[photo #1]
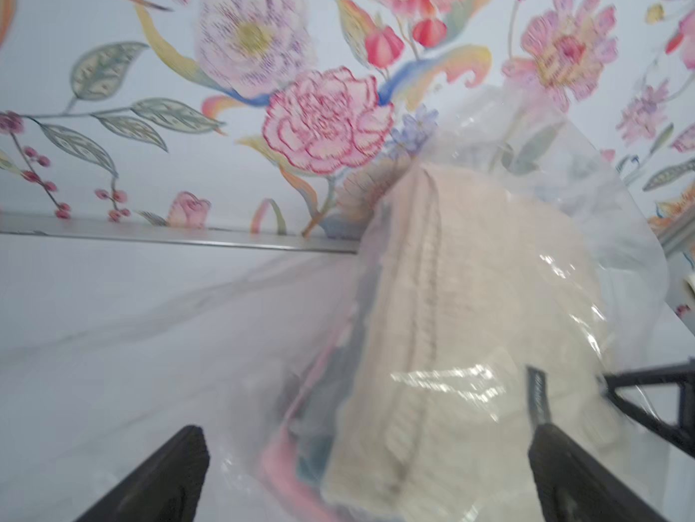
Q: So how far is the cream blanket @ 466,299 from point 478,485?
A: 10.8 centimeters
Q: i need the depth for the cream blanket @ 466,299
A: 24.1 centimeters
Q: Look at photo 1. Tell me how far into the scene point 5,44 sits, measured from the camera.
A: 31.9 centimeters
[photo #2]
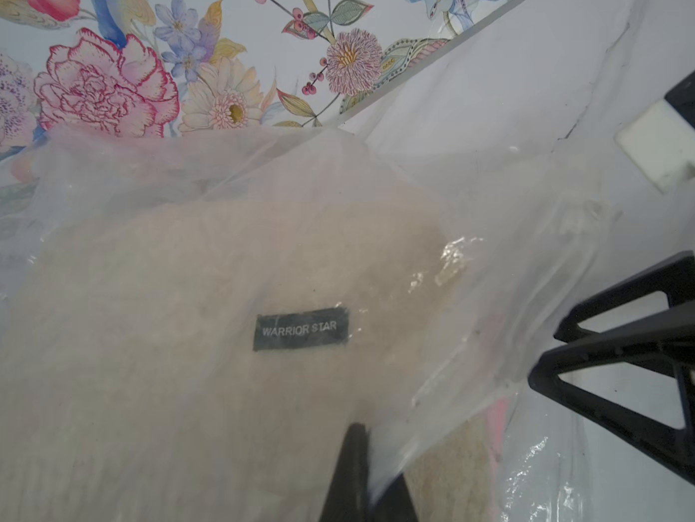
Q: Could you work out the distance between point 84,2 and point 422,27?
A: 39.9 centimeters
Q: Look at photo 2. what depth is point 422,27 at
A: 47.8 centimeters
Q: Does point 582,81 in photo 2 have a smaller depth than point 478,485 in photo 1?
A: no
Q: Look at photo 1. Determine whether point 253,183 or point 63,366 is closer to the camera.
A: point 63,366
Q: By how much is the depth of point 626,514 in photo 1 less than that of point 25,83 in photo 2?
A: 31.1 centimeters
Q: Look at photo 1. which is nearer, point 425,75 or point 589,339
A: point 589,339
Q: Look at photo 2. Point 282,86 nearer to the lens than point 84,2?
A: no
